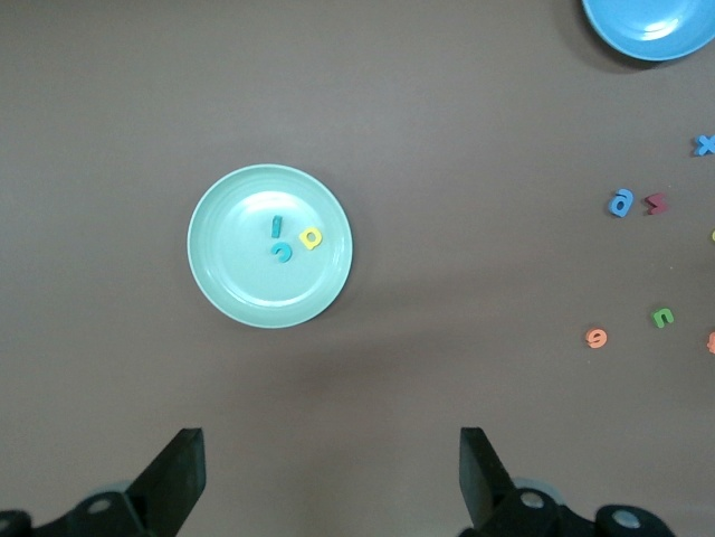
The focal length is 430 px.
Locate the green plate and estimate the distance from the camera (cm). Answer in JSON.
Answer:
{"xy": [269, 247], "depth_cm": 54.0}

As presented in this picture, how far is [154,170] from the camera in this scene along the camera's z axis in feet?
1.728

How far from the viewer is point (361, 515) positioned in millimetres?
607

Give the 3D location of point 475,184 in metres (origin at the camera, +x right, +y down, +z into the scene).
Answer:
(0.145, -0.113, 0.547)

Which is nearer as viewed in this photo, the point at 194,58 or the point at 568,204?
the point at 194,58

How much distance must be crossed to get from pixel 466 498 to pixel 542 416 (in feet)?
1.705

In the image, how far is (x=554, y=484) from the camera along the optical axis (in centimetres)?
61.3

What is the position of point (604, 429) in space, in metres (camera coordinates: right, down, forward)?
(0.343, 0.219, 0.604)

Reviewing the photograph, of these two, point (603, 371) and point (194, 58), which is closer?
point (194, 58)

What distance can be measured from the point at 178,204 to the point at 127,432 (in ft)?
1.025

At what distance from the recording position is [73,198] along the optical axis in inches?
20.75

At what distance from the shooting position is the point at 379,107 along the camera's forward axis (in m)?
0.528

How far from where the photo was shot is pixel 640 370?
594 millimetres

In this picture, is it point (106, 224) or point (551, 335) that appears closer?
point (106, 224)

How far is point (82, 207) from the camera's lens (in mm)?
529

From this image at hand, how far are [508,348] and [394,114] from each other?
0.338m

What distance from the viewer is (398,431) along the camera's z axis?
23.25 inches

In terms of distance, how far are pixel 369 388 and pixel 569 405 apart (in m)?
0.280
